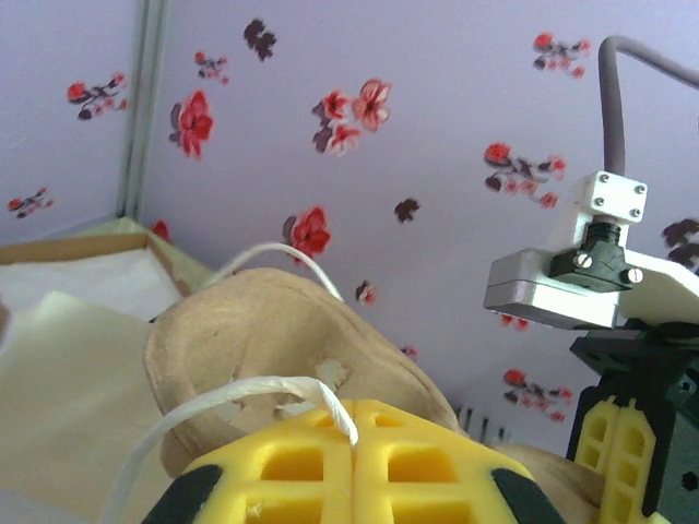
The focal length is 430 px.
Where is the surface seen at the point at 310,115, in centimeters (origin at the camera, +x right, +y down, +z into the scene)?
(-5.9, -22.3, 65.2)

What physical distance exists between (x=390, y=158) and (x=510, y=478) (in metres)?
0.601

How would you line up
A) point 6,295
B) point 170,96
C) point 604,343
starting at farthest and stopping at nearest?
point 170,96 > point 6,295 > point 604,343

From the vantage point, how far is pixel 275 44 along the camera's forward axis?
2.071 feet

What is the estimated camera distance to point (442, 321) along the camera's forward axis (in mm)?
695

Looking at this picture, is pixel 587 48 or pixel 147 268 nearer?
pixel 587 48

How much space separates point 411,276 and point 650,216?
1.080ft

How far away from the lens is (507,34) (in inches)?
20.57

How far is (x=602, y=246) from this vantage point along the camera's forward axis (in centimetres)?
15.1

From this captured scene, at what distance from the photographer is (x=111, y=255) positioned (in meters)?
0.671

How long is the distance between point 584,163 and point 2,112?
762mm

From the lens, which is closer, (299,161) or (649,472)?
(649,472)

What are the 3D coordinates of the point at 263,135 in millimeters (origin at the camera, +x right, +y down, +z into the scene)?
(-139, -204, 694)

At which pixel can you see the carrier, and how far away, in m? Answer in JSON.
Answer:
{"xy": [251, 338], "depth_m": 0.164}

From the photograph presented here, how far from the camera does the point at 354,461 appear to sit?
2.59 inches

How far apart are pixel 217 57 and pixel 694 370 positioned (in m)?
0.715

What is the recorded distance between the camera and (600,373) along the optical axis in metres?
0.203

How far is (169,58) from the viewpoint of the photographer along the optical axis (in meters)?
0.703
